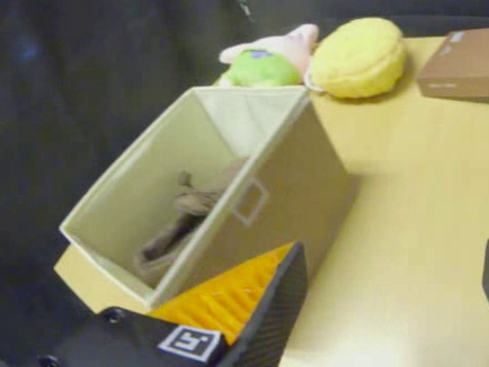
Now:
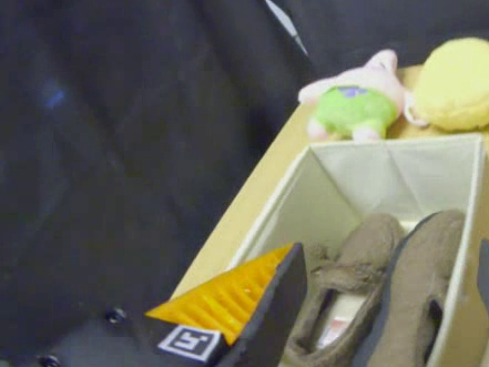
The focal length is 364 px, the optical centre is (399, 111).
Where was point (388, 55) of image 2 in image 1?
[310, 29]
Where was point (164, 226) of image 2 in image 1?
[92, 166]
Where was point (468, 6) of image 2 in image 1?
out of view
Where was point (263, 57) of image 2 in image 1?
[209, 23]
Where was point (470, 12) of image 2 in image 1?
out of view
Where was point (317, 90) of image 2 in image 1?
[234, 52]
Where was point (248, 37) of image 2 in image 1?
[196, 4]
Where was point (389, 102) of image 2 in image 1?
[291, 67]
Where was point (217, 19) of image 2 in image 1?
out of view
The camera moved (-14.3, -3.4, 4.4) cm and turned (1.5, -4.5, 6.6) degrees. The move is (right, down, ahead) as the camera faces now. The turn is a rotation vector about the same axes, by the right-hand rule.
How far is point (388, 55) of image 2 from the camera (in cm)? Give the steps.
Same point in image 1: (310, 29)
Lens distortion: too large to triangulate
Depth ≈ 77.6 cm
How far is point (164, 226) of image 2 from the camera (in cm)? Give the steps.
Same point in image 1: (92, 166)
Lens distortion: too large to triangulate
Depth ≈ 59.5 cm
